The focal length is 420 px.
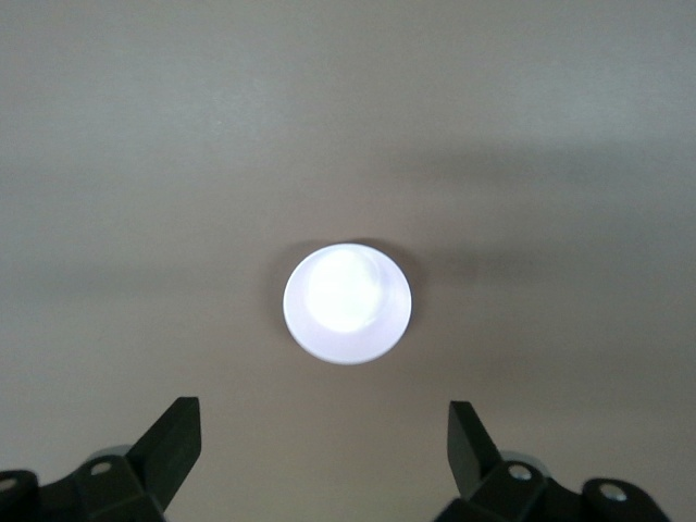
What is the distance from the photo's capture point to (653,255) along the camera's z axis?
1.395ft

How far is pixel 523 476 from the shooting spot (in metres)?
0.103

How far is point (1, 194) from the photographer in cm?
40.8

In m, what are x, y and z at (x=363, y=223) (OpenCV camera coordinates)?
(0.012, -0.042, 0.418)

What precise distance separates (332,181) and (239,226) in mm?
103

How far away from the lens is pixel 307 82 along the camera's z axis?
1.243ft

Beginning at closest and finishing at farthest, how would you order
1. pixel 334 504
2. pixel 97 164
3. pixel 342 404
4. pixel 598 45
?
pixel 598 45, pixel 97 164, pixel 342 404, pixel 334 504

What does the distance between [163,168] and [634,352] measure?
527 mm

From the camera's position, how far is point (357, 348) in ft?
1.394

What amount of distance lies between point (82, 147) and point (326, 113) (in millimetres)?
234

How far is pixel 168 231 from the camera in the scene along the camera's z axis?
41.9cm

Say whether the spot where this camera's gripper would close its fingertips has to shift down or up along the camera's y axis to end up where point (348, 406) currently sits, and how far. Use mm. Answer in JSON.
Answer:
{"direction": "down", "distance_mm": 97}

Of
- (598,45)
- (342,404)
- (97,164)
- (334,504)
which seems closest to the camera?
(598,45)

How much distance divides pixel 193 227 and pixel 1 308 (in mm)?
230

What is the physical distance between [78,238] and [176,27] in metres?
0.225

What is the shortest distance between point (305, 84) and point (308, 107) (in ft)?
0.064

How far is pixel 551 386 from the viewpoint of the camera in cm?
46.8

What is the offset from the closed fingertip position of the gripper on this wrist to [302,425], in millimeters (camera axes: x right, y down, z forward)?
(-46, 122, 320)

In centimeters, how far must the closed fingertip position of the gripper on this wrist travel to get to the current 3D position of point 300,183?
28.3

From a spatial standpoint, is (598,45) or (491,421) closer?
(598,45)

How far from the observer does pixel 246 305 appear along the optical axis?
44.3 centimetres

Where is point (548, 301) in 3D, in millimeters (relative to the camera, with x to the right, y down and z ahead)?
(207, 38, 440)

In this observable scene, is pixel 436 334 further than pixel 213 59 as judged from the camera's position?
Yes

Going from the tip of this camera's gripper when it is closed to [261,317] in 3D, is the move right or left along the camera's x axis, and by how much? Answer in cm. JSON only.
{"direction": "left", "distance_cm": 8.5}

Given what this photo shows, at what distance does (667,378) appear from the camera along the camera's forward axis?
0.464 m

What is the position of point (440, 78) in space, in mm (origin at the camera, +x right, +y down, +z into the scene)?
(81, -168, 378)

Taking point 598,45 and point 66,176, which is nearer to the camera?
point 598,45
